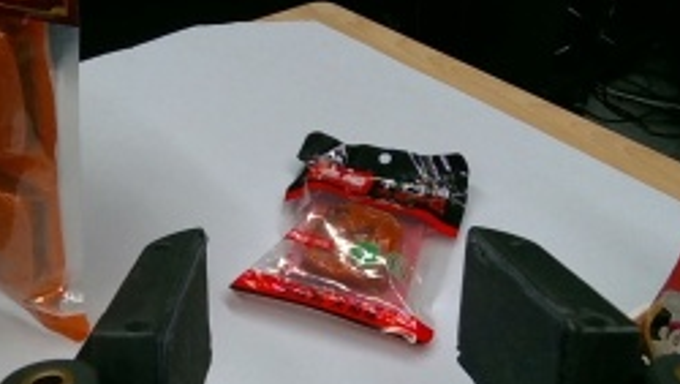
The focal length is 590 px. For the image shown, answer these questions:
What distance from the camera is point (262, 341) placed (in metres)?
0.30

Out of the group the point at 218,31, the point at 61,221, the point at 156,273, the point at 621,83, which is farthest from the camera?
the point at 621,83

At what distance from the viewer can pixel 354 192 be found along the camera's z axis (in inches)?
15.05

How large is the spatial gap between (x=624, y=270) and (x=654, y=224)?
54mm

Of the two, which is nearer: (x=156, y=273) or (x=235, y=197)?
(x=156, y=273)

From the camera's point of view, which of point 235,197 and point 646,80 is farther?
point 646,80

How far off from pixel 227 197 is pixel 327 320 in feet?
0.41

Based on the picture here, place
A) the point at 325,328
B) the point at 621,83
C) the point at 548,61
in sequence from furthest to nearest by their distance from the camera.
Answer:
the point at 621,83, the point at 548,61, the point at 325,328

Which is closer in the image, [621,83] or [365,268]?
[365,268]

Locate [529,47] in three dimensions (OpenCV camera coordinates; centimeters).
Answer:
(50.0, -38.2, 166.2)

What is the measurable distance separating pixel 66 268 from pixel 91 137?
0.20 metres

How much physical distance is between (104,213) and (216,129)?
122 mm

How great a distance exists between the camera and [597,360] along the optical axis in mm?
72

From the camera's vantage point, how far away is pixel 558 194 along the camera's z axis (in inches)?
16.24

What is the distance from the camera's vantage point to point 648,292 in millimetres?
345

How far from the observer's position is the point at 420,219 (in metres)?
0.37

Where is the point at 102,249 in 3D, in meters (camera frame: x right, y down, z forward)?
(-0.149, 0.036, 0.356)

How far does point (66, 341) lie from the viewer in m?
0.30

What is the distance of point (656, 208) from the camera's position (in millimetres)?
406

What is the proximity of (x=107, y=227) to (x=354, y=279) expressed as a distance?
168 millimetres

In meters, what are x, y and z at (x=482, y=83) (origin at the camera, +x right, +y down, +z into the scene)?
(0.127, -0.097, 0.556)

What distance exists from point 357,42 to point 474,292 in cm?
52.7

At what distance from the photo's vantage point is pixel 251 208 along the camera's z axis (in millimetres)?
393
